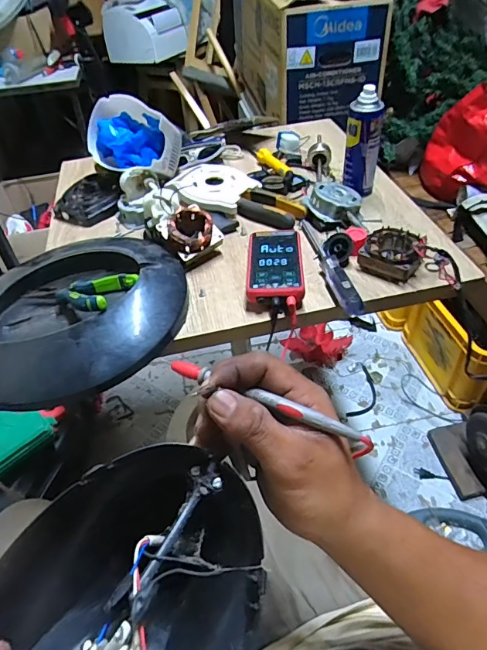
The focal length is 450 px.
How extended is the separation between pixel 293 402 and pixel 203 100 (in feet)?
6.824

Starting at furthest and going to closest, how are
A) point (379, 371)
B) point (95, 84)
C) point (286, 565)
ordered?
point (95, 84) > point (379, 371) > point (286, 565)

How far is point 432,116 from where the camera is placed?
4.333ft

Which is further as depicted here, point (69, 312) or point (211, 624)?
point (69, 312)

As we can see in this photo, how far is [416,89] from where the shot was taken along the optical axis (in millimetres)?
1354

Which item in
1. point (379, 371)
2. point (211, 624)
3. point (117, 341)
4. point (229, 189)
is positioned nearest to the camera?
point (211, 624)

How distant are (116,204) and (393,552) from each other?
2.207ft

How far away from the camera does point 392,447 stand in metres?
1.233

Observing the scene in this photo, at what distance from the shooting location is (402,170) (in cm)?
150.6

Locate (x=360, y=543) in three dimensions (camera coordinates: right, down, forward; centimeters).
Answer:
(7.6, 14.3, 29.1)

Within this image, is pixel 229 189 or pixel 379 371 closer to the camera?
pixel 229 189

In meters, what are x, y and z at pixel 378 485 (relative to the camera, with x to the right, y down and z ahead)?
(0.352, 0.418, 1.161)

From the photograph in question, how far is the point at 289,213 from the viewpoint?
71.4cm

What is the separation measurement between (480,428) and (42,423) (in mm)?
1029

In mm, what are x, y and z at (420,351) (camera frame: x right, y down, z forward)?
(566, 85, 1425)

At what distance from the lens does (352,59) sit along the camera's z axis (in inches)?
44.14

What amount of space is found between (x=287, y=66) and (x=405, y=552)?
1133 millimetres

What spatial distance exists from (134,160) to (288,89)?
0.597m

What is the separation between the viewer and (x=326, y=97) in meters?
1.173

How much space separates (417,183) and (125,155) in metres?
1.056

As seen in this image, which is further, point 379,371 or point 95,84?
point 95,84

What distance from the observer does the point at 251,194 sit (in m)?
0.760

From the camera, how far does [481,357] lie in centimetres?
112.8
